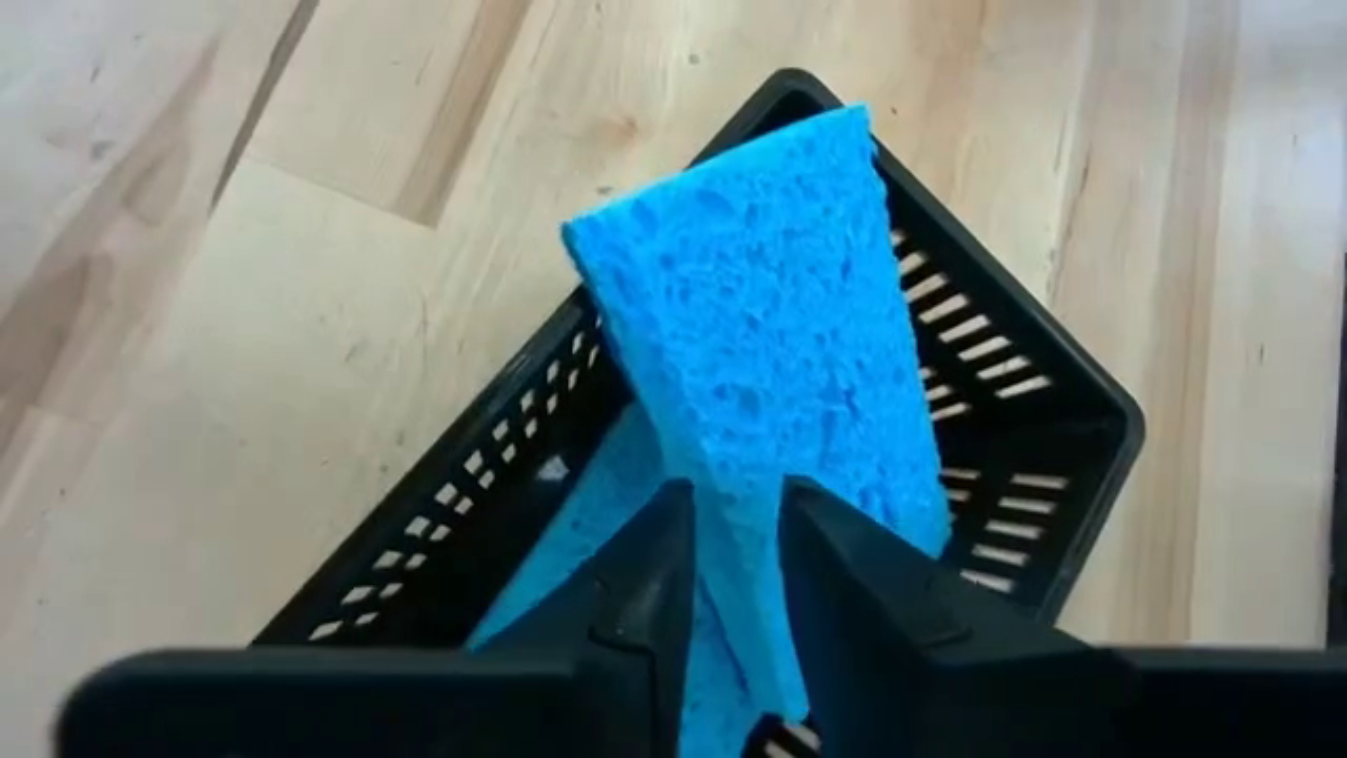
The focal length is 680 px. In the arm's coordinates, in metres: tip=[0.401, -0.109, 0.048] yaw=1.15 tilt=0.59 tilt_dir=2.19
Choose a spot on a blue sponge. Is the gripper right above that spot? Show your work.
Blue sponge: pixel (769, 380)
Spot straight below the gripper: (742, 504)
Error right in the picture: about 0.001 m
Error up in the picture: about 0.019 m
Picture right, in the arm's axes = (cos(yaw), sin(yaw)) = (cos(1.15), sin(1.15)) = (0.408, 0.913)
Picture up, in the arm's axes = (-sin(yaw), cos(yaw)) = (-0.913, 0.408)
Move = error right * picture right + error up * picture up = 0.001 * (0.408, 0.913) + 0.019 * (-0.913, 0.408) = (-0.017, 0.009) m
Target = tip + move = (0.401, -0.109) + (-0.017, 0.009) = (0.384, -0.100) m
Distance to move = sqrt((-0.017)^2 + 0.009^2) = 0.019 m
Lined up (within 0.02 m)? 0.019 < 0.02, so yes
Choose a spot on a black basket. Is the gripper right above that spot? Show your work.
Black basket: pixel (1011, 455)
Spot straight below the gripper: (742, 504)
Error right in the picture: about 0.071 m
Error up in the picture: about 0.010 m
Picture right, in the arm's axes = (cos(yaw), sin(yaw)) = (cos(1.15), sin(1.15)) = (0.408, 0.913)
Picture up, in the arm's axes = (-sin(yaw), cos(yaw)) = (-0.913, 0.408)
Move = error right * picture right + error up * picture up = 0.071 * (0.408, 0.913) + 0.010 * (-0.913, 0.408) = (0.020, 0.069) m
Target = tip + move = (0.401, -0.109) + (0.020, 0.069) = (0.421, -0.040) m
Distance to move = sqrt(0.020^2 + 0.069^2) = 0.072 m
Lined up (within 0.02 m)? 0.072 >= 0.02, so no
